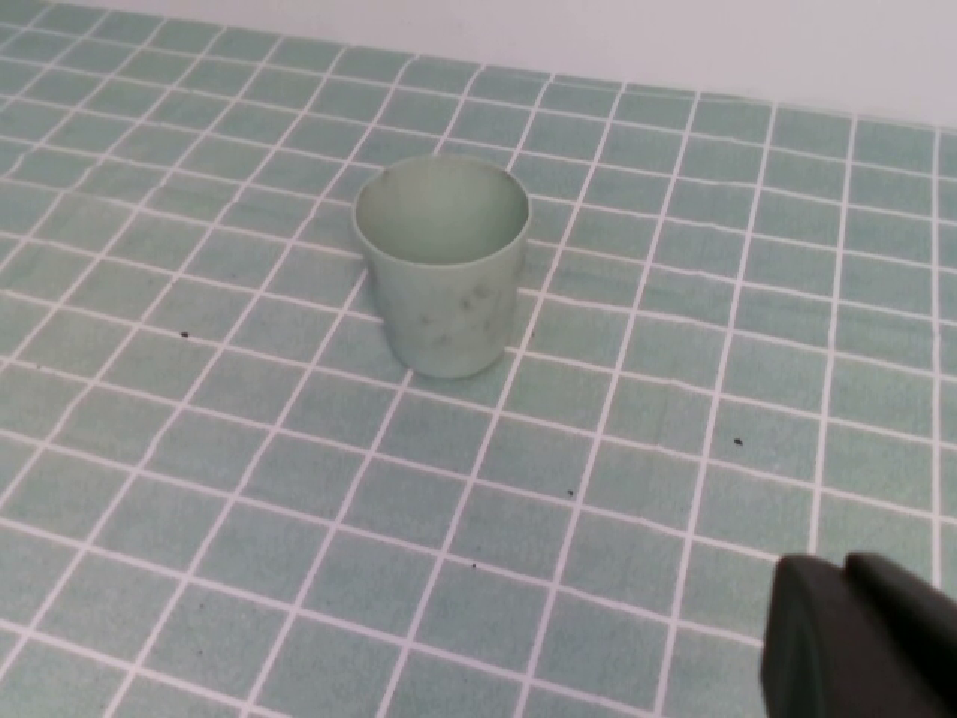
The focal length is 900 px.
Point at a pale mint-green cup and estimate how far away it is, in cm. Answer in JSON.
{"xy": [440, 223], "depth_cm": 43.6}
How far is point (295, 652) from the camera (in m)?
0.353
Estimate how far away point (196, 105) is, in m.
0.602
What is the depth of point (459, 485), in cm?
40.3
